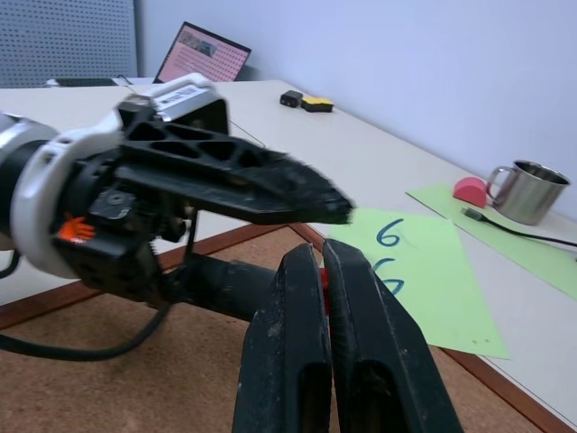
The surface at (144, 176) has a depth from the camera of 12.3 cm.
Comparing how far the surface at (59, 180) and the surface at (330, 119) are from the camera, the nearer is the surface at (59, 180).
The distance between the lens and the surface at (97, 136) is 14.3 cm.
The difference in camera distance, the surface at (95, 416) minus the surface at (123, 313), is -5.4 cm.
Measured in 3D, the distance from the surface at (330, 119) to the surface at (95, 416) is 65.3 cm.
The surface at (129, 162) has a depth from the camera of 12.7 cm.
